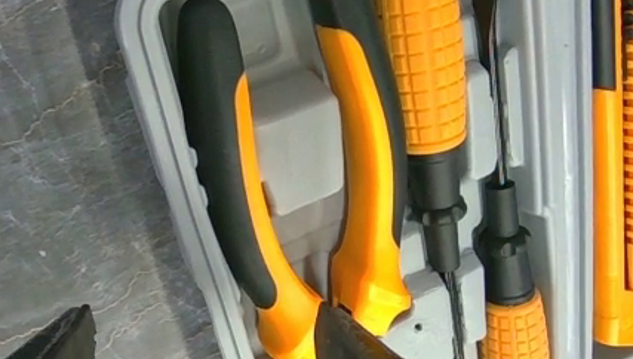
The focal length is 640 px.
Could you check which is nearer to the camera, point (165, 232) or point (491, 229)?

point (165, 232)

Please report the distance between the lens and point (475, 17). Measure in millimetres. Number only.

197

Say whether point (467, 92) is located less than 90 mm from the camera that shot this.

No.

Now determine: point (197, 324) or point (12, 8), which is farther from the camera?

point (197, 324)

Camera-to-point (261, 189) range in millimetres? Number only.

161

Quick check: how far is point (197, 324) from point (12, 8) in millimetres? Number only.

102

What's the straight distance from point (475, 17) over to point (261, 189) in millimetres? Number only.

83

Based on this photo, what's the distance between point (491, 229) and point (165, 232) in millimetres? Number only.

106

